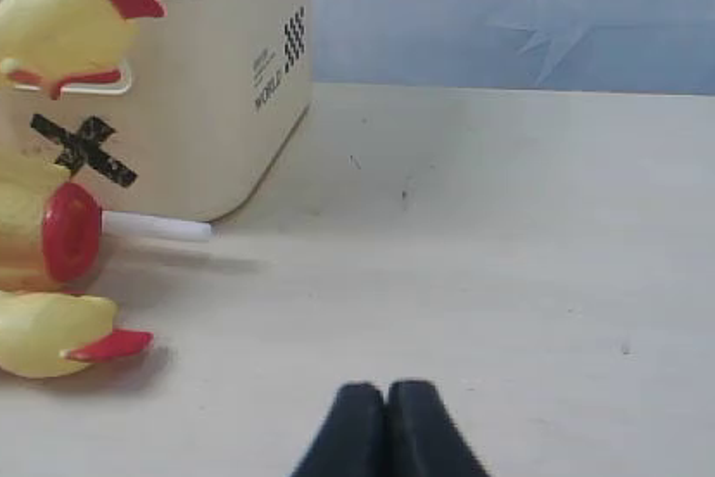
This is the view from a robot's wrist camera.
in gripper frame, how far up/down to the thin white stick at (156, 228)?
0.109 metres down

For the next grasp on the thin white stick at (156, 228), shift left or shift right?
left

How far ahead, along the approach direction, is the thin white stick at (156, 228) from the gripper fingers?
approximately 0.365 metres

